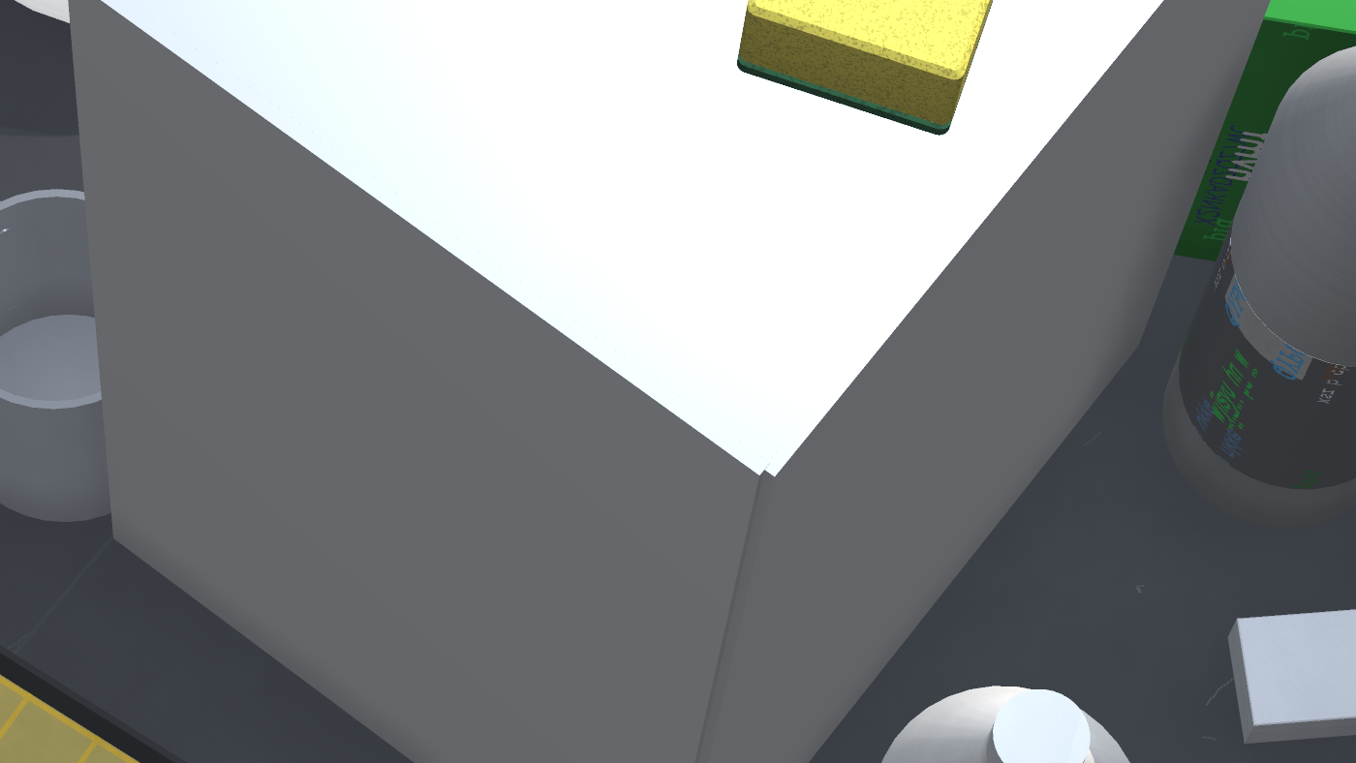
* **the point at (654, 144) vs the point at (1352, 715) closest:** The point at (654, 144)
* **the point at (1162, 307) observed depth:** 1.98 m
* **estimated 3D distance, the point at (1162, 307) to the point at (997, 504):** 0.13 m
* **depth to the point at (743, 722):** 1.70 m
